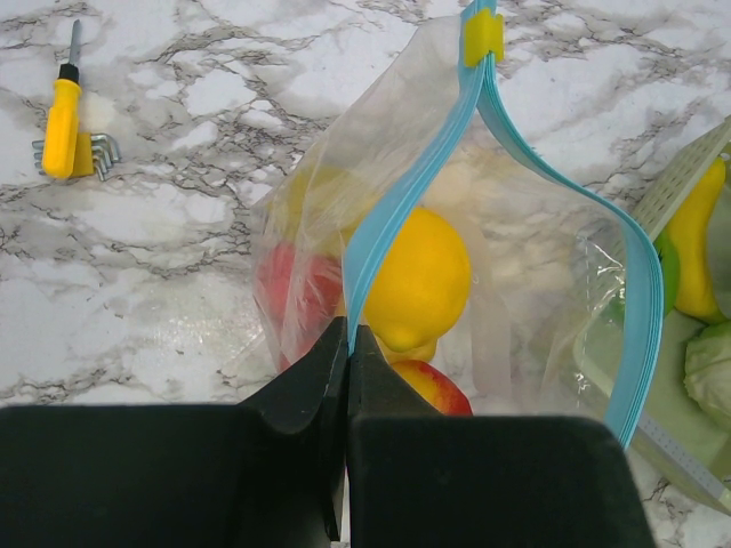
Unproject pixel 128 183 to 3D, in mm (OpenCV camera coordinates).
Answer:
(-193, -77, 356)

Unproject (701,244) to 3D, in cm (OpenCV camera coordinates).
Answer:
(28.7, -3.0, 38.1)

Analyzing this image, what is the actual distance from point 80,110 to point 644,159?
50.8 cm

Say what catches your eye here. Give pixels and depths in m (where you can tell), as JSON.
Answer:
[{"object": "yellow lemon", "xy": [419, 280], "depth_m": 0.229}, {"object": "yellow slider", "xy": [482, 38], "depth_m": 0.128}, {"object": "red fruit", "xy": [425, 385]}]

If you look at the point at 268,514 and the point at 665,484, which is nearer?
the point at 268,514

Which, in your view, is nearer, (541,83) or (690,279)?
(690,279)

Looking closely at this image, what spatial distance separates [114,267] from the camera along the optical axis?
34.4 cm

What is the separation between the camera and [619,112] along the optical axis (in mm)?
435

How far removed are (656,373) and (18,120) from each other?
57.3 centimetres

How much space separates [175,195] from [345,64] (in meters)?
0.189

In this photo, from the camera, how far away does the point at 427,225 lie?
0.241m

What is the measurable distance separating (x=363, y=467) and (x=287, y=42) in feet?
1.426

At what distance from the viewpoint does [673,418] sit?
0.384 m

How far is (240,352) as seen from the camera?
0.348 m

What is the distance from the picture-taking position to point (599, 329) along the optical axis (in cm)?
38.2

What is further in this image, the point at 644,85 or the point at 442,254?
the point at 644,85

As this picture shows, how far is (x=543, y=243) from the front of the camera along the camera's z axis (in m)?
0.400

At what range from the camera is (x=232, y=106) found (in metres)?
0.379
